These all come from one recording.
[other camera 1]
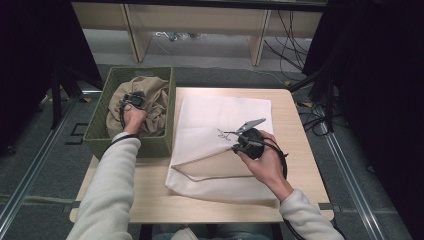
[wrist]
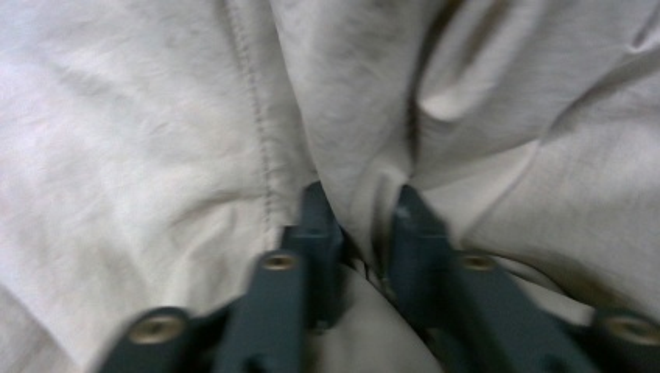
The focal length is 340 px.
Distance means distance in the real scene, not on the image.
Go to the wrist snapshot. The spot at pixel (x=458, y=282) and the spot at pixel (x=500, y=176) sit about 6 centimetres from each other.
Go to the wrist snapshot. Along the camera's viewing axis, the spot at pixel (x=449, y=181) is 12 centimetres out.
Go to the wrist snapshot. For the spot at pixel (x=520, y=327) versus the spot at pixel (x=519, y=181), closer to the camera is the spot at pixel (x=520, y=327).
